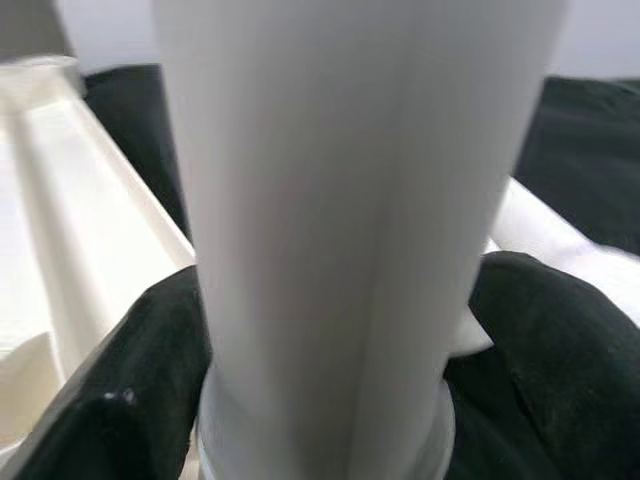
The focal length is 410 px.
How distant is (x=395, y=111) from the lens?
4.5 cm

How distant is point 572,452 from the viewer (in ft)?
0.20

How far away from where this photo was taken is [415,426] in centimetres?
6.7

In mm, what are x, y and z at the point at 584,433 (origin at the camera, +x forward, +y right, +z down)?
(60, 40, 30)

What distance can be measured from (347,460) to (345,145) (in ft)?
0.16

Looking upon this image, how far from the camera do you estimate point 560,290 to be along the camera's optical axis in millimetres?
70

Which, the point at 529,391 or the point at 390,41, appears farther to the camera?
the point at 529,391

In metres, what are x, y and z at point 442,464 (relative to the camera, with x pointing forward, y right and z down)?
(0.073, 0.022, 0.042)

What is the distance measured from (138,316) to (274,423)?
0.03 metres

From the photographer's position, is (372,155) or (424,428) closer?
(372,155)

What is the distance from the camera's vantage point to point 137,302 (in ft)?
0.23

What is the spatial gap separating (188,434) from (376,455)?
1.19 inches

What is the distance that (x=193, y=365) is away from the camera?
0.216 feet

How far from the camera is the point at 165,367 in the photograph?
6.1cm

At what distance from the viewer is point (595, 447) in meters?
0.06
